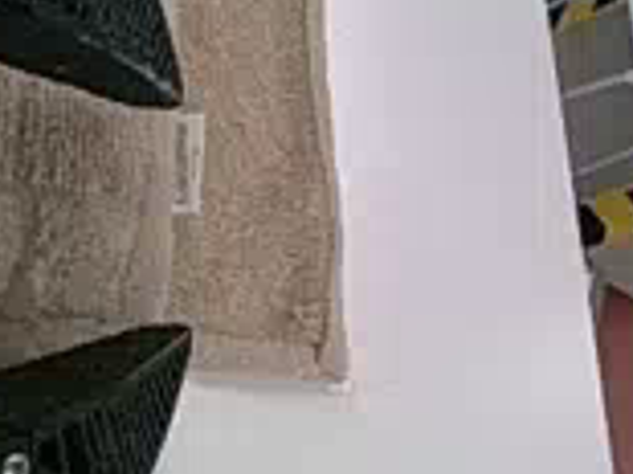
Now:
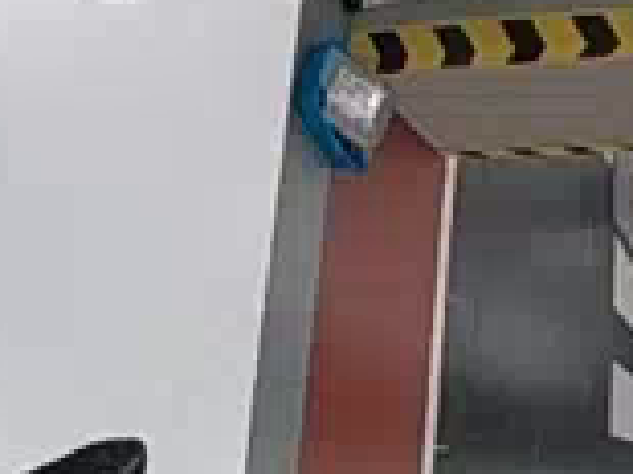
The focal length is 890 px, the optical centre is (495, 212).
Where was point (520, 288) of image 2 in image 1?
out of view
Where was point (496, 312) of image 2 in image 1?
out of view
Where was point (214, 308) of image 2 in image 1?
out of view
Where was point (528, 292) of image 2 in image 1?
out of view
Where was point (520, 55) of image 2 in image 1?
out of view
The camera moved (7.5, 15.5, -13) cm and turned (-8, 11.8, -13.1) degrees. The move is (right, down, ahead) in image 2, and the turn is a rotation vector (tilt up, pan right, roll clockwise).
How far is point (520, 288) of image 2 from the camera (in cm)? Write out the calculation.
In image 1: out of view, so can't triangulate
Estimated depth ~ 418.8 cm
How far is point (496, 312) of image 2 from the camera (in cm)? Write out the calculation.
In image 1: out of view, so can't triangulate
Estimated depth ~ 379.5 cm
